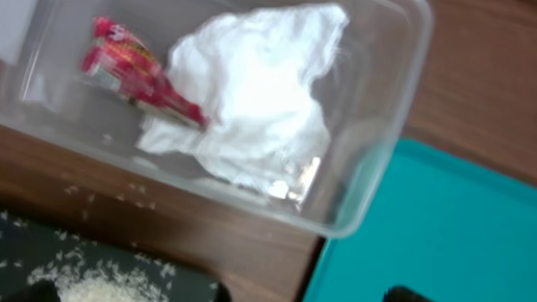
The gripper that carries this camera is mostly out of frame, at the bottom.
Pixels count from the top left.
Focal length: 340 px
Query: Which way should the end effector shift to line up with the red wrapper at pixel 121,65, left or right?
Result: Left, I think.
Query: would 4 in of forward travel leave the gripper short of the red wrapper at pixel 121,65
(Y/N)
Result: Y
